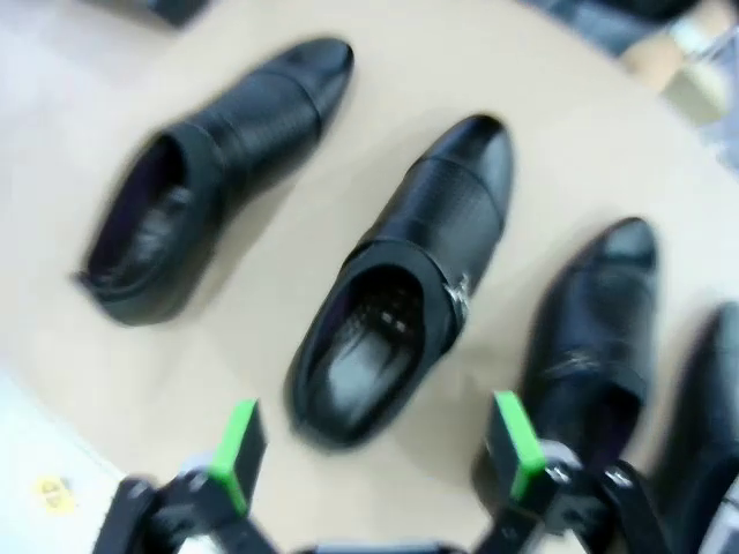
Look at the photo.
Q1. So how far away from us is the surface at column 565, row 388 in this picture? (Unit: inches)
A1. 9.5 inches

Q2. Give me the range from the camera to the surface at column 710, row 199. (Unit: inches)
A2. 13.4 inches

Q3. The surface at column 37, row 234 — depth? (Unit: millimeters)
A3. 301 millimeters

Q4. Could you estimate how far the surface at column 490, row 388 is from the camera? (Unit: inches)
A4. 12.1 inches

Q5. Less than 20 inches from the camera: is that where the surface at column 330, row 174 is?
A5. yes

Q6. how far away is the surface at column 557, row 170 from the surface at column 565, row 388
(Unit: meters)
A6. 0.190 meters

